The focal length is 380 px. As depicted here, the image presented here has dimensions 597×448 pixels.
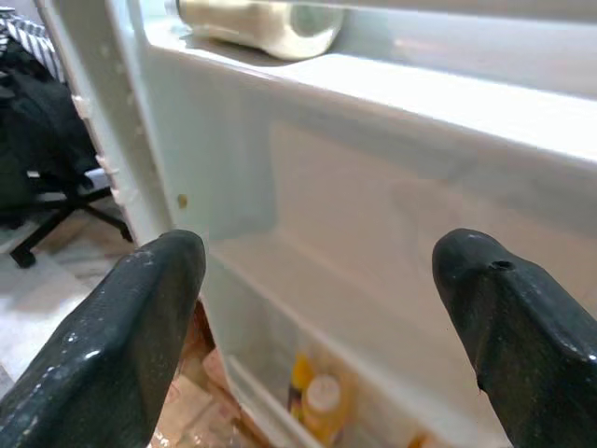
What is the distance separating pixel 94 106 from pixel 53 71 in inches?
25.82

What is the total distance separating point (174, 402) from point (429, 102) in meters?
0.931

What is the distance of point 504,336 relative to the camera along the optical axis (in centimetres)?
7.2

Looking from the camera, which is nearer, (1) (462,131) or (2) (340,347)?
(1) (462,131)

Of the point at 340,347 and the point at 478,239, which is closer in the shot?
the point at 478,239

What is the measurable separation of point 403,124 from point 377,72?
0.172ft

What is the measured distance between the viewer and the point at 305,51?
0.230 m

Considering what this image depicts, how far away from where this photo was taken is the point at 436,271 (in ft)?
0.332

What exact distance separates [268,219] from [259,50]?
20.1 cm

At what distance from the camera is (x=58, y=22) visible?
1.974ft

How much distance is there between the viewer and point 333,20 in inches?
9.01

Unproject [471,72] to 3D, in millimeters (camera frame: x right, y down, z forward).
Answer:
(85, -75, 189)

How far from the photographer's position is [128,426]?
0.211 ft

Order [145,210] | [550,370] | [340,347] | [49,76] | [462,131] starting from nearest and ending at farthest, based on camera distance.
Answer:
1. [550,370]
2. [462,131]
3. [340,347]
4. [145,210]
5. [49,76]

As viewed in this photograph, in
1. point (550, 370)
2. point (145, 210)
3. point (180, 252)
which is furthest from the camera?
point (145, 210)

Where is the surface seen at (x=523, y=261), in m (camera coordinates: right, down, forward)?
(0.045, 0.008, 0.076)

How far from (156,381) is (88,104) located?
2.454ft

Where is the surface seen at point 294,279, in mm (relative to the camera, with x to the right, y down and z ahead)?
(-6, 56, 376)

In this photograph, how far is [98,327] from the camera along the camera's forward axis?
6.0cm

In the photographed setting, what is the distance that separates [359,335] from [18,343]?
1.110 metres

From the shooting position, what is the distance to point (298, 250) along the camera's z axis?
15.55 inches

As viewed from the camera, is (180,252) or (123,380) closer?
(123,380)

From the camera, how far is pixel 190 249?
0.300ft
